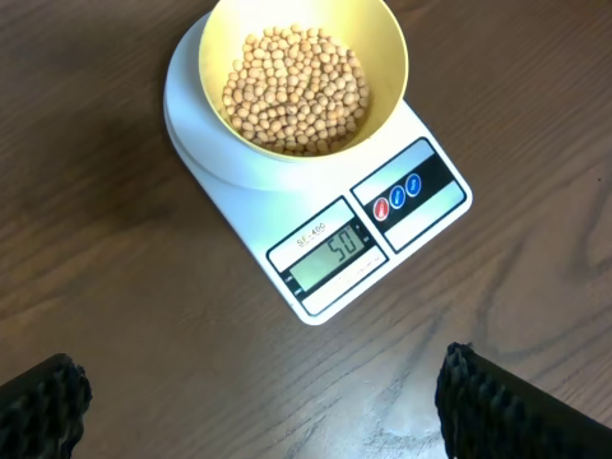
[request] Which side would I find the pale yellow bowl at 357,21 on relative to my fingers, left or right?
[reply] right
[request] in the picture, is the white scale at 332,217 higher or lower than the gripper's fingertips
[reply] higher
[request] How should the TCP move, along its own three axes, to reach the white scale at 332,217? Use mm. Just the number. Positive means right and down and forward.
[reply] [47, 45, 188]
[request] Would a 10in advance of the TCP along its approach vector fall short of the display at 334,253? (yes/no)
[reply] no
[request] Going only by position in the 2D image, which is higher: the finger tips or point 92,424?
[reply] the finger tips
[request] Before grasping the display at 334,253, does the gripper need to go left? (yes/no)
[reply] no
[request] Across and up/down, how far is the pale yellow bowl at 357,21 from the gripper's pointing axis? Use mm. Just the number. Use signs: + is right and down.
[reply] [59, -76]
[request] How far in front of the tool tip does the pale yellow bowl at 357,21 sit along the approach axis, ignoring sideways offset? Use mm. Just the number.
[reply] 217
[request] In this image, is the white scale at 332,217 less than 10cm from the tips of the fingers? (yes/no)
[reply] no
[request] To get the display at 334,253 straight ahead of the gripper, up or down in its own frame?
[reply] down
